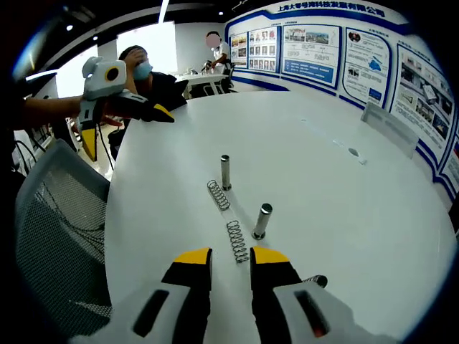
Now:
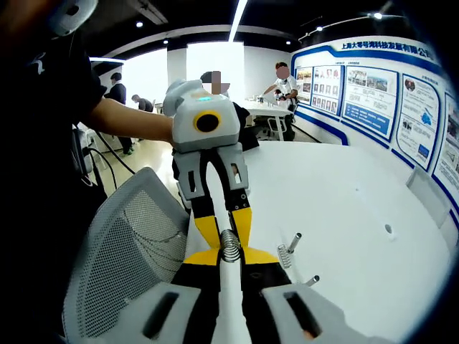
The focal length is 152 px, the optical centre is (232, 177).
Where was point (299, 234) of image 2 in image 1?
[226, 156]
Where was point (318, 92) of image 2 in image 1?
[255, 54]
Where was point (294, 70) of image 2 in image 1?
[228, 38]
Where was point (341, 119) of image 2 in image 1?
[281, 75]
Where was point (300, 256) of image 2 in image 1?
[243, 191]
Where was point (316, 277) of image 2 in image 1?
[266, 207]
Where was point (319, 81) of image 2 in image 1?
[255, 44]
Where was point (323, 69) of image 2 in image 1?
[258, 32]
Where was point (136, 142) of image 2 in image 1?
[80, 148]
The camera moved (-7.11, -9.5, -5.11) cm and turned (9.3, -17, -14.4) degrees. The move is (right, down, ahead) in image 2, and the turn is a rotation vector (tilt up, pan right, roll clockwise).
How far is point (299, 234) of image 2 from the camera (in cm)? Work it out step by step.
Match in image 1: (226, 156)
Lens distortion: too large to triangulate
Estimated depth ≈ 24.6 cm
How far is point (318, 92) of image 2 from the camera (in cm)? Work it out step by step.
Match in image 1: (255, 54)
Lens distortion: too large to triangulate
Estimated depth ≈ 268.2 cm
